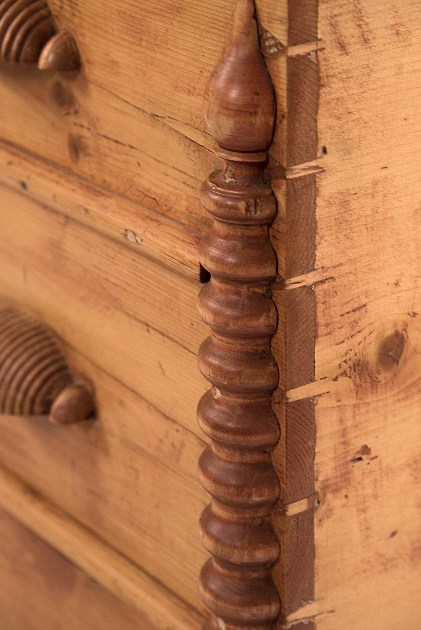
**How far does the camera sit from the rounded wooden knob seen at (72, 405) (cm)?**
68.7

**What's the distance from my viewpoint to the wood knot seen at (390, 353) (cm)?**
58.7

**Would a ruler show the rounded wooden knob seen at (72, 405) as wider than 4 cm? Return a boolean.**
False

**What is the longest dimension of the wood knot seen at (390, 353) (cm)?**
1.9

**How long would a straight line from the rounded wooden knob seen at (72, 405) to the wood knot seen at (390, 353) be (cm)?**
17.7

